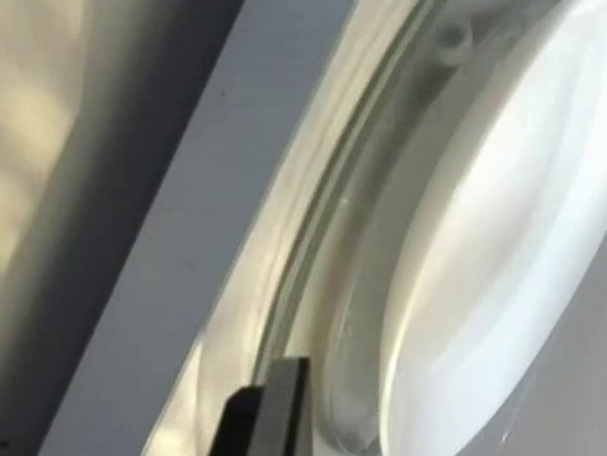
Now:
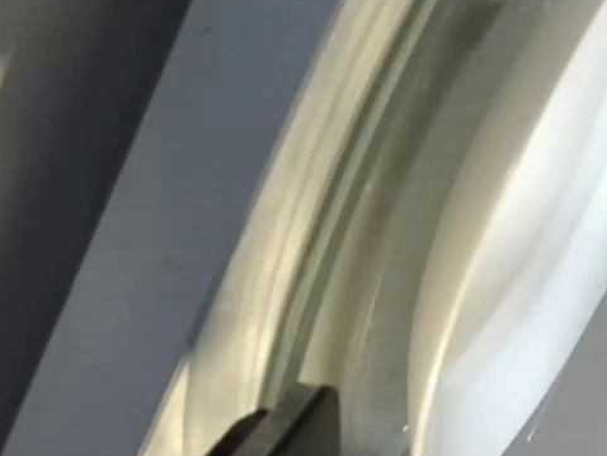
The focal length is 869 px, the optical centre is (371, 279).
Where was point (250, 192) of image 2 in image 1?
[252, 214]
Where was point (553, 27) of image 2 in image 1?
[494, 88]
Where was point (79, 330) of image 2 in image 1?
[121, 316]
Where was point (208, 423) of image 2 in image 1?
[216, 390]
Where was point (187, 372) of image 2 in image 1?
[200, 348]
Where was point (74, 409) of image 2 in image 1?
[115, 375]
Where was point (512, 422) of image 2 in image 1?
[479, 414]
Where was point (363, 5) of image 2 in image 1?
[339, 77]
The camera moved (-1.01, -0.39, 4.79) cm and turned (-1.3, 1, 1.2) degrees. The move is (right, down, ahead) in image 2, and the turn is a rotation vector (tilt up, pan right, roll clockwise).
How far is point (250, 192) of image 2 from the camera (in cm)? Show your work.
Same point in image 1: (252, 214)
Lens distortion: small
Corrected for the turn = (252, 214) rotated by (1.3, -1, -1.2) degrees = (235, 197)
Disparity in x = 235 - 250 = -15 px
Pixels from centre = 235 - 371 = -136 px
Depth = (focal length × move right - pixels from centre × move ahead) / disparity = (869 × (-1.01) - (-136) × 4.79) / (-15) = (-877.69 - (-651.44)) / (-15) = -226.25 / (-15) = 15.1 cm
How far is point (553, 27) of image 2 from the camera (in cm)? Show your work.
Same point in image 1: (494, 88)
Lens distortion: small
Corrected for the turn = (494, 88) rotated by (1.3, -1, -1.2) degrees = (475, 65)
Disparity in x = 475 - 553 = -78 px
Pixels from centre = 475 - 371 = 104 px
Depth = (focal length × move right - pixels from centre × move ahead) / disparity = (869 × (-1.01) - 104 × 4.79) / (-78) = (-877.69 - 498.16) / (-78) = -1375.85 / (-78) = 17.6 cm
